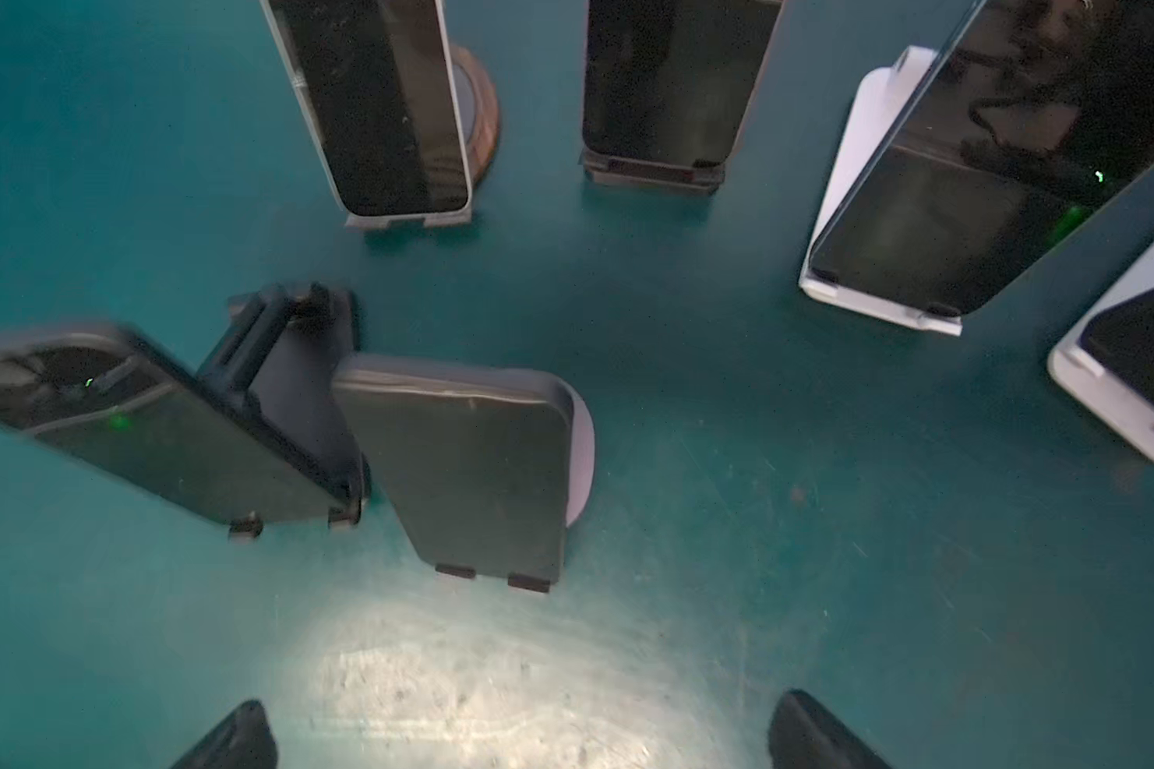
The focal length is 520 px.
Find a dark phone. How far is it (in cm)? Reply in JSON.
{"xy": [672, 49], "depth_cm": 20.7}
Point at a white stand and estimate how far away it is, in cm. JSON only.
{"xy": [884, 91], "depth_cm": 24.7}
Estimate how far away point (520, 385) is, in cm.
14.4
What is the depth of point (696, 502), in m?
0.256
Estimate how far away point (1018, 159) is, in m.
0.169
